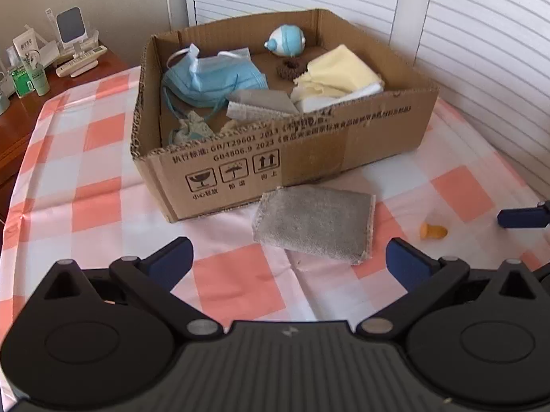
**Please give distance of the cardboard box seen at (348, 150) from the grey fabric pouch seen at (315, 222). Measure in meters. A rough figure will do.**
0.07 meters

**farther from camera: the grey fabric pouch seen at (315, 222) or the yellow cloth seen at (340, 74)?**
The yellow cloth

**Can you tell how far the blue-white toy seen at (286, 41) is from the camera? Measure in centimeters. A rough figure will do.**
37 centimeters

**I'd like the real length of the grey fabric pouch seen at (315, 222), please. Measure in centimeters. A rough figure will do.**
9 centimeters

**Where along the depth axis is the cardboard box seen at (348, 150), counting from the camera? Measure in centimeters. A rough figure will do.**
24 centimeters

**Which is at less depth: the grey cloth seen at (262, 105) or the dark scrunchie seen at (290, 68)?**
The grey cloth

